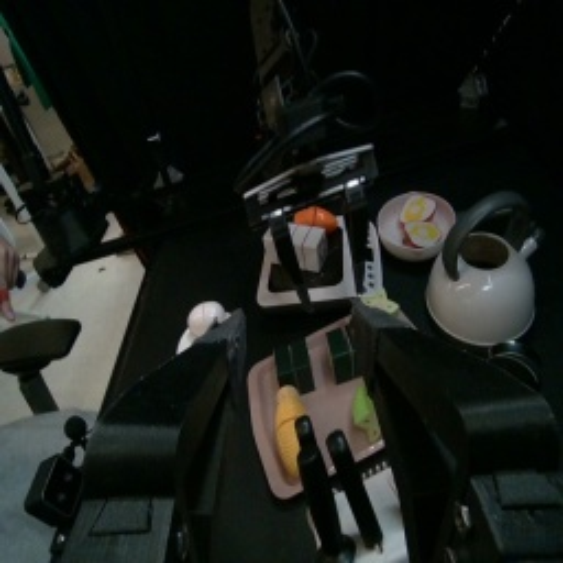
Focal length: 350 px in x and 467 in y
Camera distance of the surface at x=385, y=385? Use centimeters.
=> 11.9 centimetres
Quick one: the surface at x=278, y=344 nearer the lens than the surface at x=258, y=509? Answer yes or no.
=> no
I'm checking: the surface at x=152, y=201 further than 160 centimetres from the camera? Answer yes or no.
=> no
